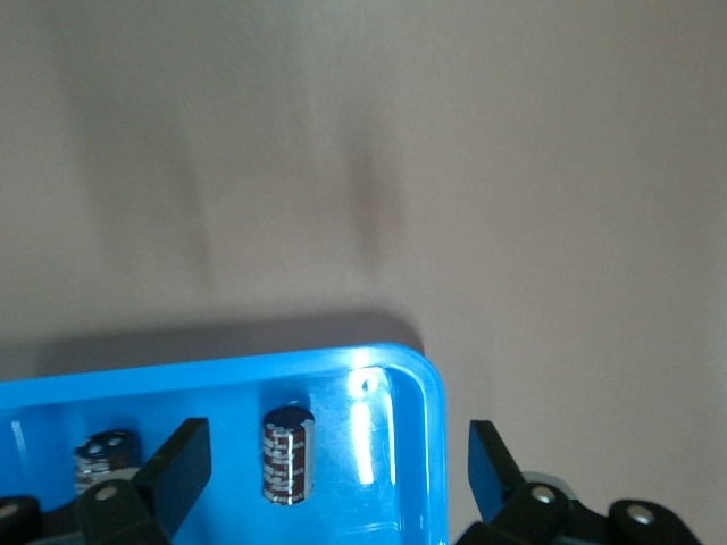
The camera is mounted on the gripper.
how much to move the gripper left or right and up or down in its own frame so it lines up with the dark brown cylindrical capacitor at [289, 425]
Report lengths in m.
0.033 left; 0.026 down
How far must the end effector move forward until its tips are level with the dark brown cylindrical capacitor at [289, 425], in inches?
2.9
